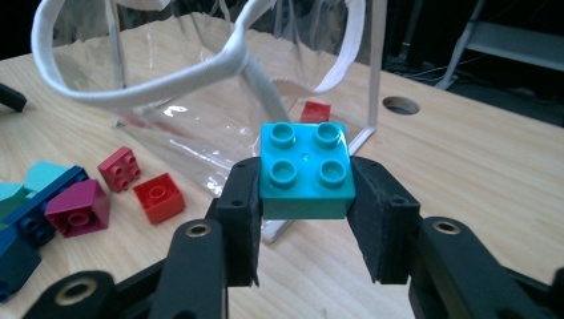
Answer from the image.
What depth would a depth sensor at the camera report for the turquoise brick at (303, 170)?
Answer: 9.8 centimeters
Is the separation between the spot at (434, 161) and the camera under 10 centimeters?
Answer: no
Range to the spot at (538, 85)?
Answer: 173.4 centimeters
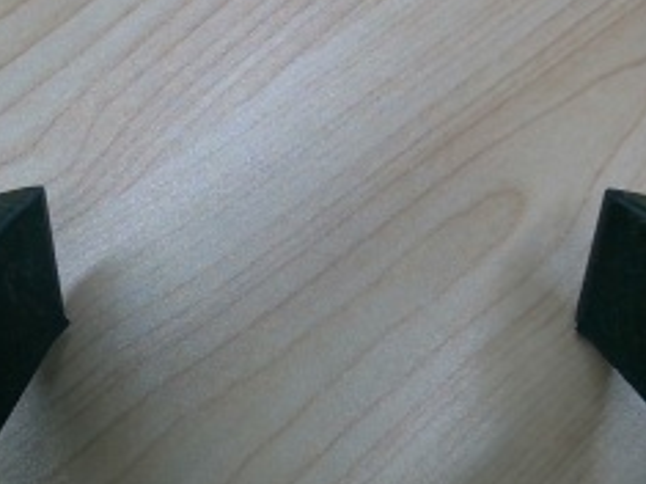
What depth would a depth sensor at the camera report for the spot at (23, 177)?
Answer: 10.4 centimeters
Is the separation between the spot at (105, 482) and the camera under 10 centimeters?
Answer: yes
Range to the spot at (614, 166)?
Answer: 11.4 centimeters
